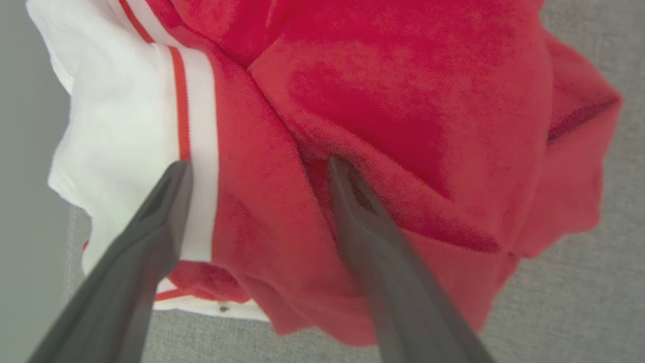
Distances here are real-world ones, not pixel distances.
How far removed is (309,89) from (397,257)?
56 mm

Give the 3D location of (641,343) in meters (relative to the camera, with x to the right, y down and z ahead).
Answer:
(0.127, 0.064, 0.151)

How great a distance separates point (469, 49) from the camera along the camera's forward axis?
0.099 metres

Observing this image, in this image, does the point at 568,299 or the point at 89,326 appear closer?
the point at 89,326

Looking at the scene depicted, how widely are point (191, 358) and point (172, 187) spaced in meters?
0.126

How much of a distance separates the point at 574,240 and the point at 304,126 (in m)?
0.118

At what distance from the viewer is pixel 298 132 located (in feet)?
0.353

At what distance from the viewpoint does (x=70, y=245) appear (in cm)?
18.2

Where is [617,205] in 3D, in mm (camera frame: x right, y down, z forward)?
(113, 9, 143)

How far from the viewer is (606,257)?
14.7 cm

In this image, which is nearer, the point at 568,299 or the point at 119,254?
the point at 119,254

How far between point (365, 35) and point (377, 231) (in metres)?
0.059

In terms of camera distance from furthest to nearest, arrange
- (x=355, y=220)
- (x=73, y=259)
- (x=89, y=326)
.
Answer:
1. (x=73, y=259)
2. (x=355, y=220)
3. (x=89, y=326)

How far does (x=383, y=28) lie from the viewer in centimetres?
10.1

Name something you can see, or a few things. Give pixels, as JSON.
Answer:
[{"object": "white short sleeve", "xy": [111, 112]}, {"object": "garment", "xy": [390, 77]}]

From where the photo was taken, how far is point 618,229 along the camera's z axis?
0.145 meters

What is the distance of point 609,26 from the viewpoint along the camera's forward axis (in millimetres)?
135

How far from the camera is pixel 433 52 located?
0.329 ft
